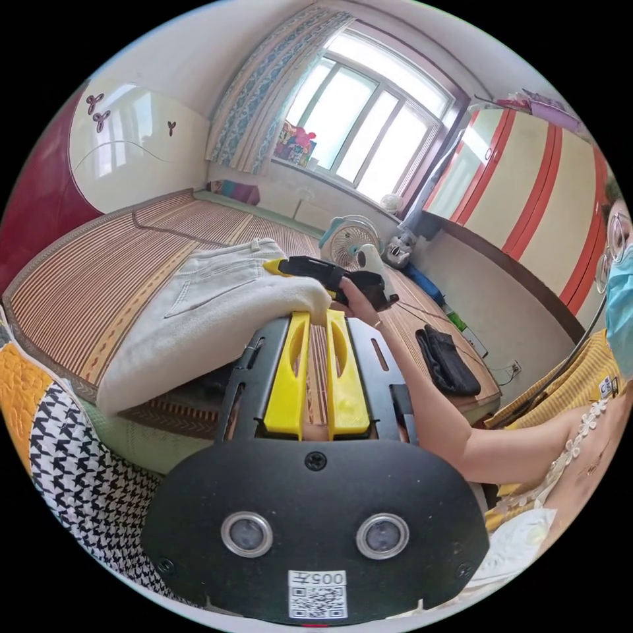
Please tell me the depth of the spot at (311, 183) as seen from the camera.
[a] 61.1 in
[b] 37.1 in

[a] 61.1 in

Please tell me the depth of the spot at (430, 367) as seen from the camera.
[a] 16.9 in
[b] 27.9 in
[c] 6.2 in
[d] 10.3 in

[b] 27.9 in

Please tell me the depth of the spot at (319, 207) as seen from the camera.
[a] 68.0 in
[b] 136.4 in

[a] 68.0 in

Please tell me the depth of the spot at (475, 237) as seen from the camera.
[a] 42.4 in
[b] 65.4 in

[a] 42.4 in

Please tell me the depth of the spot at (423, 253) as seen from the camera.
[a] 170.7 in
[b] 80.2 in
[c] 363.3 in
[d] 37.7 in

[b] 80.2 in

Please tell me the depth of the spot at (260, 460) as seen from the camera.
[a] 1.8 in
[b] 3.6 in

[a] 1.8 in

